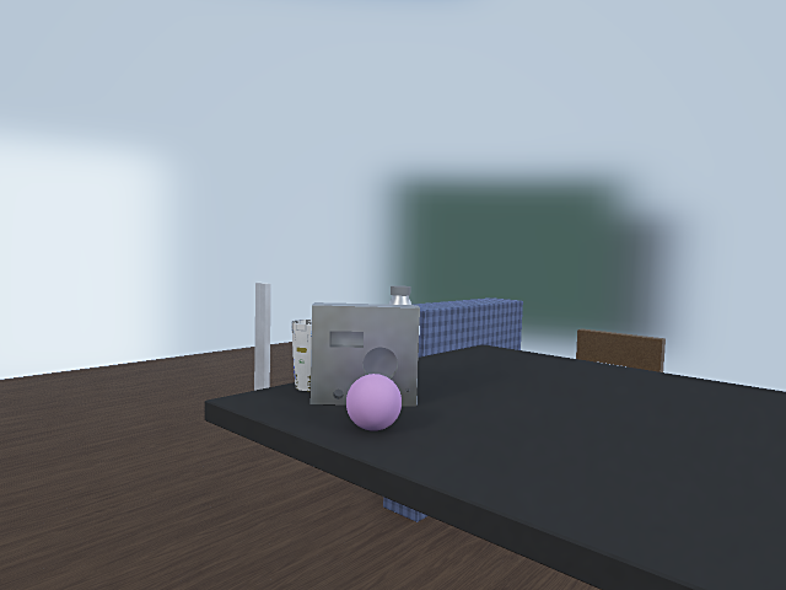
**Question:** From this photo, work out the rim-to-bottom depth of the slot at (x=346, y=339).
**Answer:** around 0.02 m

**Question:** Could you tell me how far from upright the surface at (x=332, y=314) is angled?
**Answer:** around 0 deg

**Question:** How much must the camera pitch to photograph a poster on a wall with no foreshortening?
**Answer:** around 4 deg

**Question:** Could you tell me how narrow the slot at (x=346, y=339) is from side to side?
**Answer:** around 0.02 m

